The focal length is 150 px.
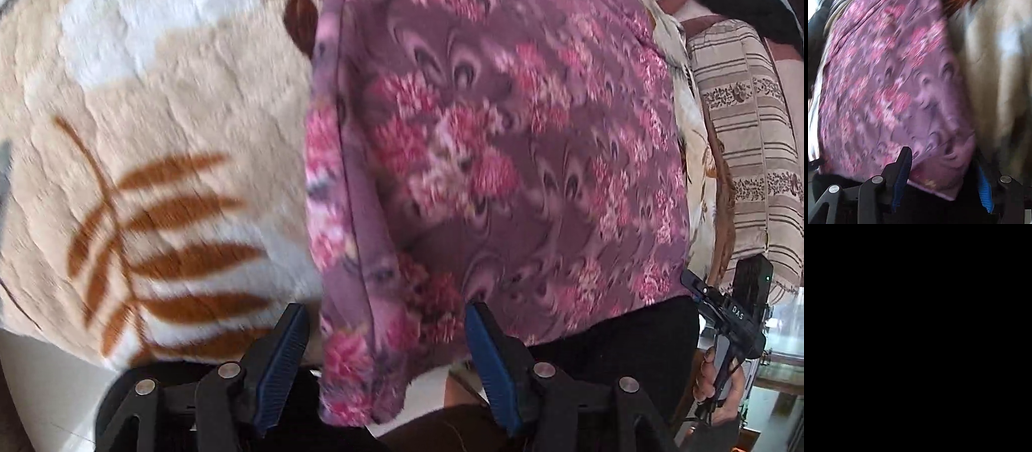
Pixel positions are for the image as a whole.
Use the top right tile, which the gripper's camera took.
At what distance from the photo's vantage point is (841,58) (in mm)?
344

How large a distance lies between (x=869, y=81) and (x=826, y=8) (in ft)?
2.391

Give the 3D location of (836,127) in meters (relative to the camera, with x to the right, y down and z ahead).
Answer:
(-0.183, 0.034, 0.298)

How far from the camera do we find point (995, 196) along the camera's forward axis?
0.063m

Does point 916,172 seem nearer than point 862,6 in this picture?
Yes

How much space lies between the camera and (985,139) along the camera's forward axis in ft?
0.404

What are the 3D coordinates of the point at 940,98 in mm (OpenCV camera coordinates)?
(17, -11, 126)

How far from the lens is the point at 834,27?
50.0 centimetres

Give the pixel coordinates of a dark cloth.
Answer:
(809, 45)

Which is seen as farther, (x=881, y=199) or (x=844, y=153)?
(x=844, y=153)

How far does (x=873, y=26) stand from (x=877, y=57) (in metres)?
0.088

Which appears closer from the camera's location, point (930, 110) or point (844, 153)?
point (930, 110)

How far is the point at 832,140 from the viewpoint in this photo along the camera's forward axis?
12.38 inches

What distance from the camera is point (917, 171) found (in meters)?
0.114

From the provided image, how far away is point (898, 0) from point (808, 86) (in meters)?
0.594

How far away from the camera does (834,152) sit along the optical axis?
0.304 metres

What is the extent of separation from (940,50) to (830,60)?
1.367 feet

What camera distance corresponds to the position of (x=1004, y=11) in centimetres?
10.3
